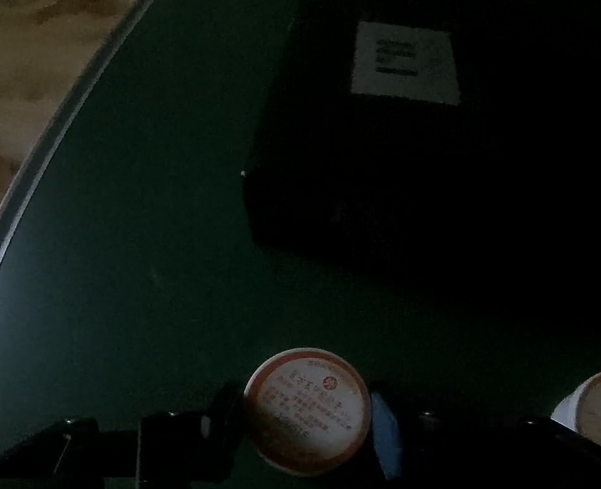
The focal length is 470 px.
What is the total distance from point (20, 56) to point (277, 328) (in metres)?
0.37

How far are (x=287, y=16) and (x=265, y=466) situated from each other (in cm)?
29.7

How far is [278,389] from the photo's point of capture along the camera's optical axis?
12.5 cm

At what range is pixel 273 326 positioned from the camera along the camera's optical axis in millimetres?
183

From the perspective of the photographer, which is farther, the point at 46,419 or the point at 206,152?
the point at 206,152

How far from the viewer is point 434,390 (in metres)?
0.17

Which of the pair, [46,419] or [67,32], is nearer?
[46,419]

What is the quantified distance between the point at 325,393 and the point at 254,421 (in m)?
0.02

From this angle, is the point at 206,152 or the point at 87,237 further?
the point at 206,152

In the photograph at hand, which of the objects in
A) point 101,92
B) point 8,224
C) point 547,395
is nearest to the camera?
point 547,395

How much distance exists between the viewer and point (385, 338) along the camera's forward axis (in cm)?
17.9

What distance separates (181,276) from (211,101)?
0.12m

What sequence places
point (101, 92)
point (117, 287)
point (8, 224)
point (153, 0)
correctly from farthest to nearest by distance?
point (153, 0)
point (101, 92)
point (8, 224)
point (117, 287)

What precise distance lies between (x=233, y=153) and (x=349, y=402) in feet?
0.51

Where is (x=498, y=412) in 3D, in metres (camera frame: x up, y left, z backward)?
(-0.063, -0.076, -0.159)

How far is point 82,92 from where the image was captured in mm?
281

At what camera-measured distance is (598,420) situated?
0.430 ft

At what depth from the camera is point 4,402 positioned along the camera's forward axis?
16.6 centimetres

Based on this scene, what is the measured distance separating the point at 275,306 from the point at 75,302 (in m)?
0.09

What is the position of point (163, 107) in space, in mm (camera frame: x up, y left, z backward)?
(83, 82, -263)

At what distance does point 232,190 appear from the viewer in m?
0.22

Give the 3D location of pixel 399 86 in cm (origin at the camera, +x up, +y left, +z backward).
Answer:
(6.9, -4.2, -19.1)

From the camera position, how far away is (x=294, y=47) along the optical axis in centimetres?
21.0
